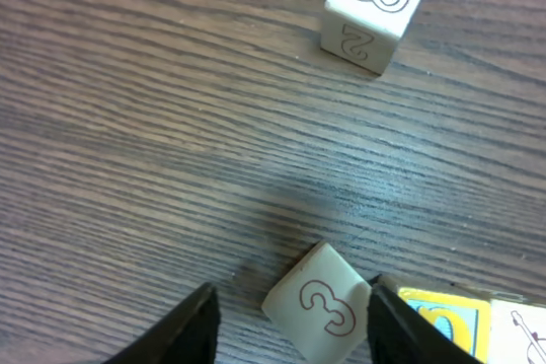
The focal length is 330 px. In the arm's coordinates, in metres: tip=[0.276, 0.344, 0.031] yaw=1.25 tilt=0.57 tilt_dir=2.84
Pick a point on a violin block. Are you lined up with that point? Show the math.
Violin block: at (539, 335)
Where the gripper would land: (292, 289)
Offset right in the picture ≈ 0.077 m
Offset up in the picture ≈ -0.011 m
Picture right, in the arm's axes = (cos(yaw), sin(yaw)) = (cos(1.25), sin(1.25)) = (0.315, 0.949)
Picture up, in the arm's axes = (-sin(yaw), cos(yaw)) = (-0.949, 0.315)
Move = offset right × picture right + offset up × picture up = 0.077 × (0.315, 0.949) + (-0.011) × (-0.949, 0.315) = (0.035, 0.070) m
Goal = tip + move = (0.276, 0.344) + (0.035, 0.070) = (0.311, 0.414) m
Length of the move = √(0.035² + 0.070²) = 0.078 m
Lined up (within 0.02 m)? 0.078 ≥ 0.02, so no
